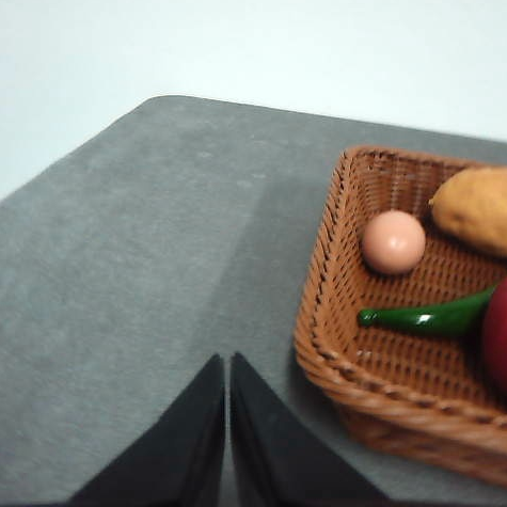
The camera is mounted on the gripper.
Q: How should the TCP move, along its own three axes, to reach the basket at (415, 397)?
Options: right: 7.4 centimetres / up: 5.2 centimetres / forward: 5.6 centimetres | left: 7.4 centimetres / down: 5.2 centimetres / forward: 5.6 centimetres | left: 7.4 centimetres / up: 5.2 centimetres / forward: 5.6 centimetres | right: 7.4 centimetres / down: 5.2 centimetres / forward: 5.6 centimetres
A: right: 7.4 centimetres / down: 5.2 centimetres / forward: 5.6 centimetres
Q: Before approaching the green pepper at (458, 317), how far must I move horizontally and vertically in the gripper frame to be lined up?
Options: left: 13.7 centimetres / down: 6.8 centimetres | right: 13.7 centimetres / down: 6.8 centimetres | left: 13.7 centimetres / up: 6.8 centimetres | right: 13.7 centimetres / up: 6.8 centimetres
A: right: 13.7 centimetres / down: 6.8 centimetres
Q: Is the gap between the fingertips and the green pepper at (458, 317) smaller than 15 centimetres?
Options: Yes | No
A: No
